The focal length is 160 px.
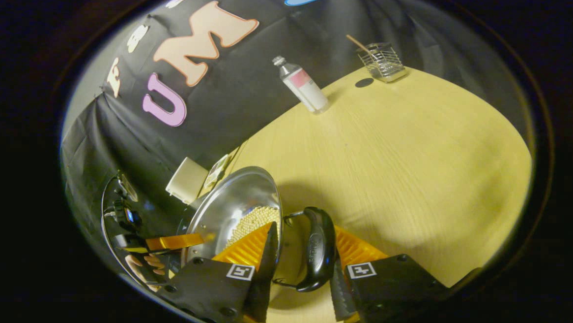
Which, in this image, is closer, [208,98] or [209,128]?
[208,98]

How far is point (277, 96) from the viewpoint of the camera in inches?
20.41

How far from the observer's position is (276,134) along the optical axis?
47.8 centimetres

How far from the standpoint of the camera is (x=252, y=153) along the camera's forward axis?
1.701 feet

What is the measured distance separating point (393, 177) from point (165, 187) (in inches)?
44.93

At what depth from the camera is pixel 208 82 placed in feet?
1.548

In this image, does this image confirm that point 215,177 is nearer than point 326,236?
No

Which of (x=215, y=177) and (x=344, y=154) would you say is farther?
(x=215, y=177)

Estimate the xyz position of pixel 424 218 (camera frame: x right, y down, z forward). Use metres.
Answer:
(0.132, 0.064, 0.098)

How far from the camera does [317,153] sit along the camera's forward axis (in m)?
0.282

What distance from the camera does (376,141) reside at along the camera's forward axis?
0.669 feet

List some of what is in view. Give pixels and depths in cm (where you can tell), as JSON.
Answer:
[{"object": "white toaster", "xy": [186, 180], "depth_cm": 65.3}, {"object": "black side handle", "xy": [319, 254], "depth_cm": 7.6}, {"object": "wooden table", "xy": [400, 166], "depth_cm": 15.4}, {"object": "bottle", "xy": [301, 86], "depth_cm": 32.3}, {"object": "steel pot", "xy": [233, 200], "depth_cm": 27.2}, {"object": "wire holder", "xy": [381, 62]}]

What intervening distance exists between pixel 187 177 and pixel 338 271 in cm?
79.9

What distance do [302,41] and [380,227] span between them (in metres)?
0.560

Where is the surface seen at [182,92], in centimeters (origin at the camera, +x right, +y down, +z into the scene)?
(-44.3, -32.3, 49.3)

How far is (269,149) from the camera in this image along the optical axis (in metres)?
0.440

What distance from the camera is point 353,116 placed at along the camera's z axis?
280 mm

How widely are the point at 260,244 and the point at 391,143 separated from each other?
0.687 feet
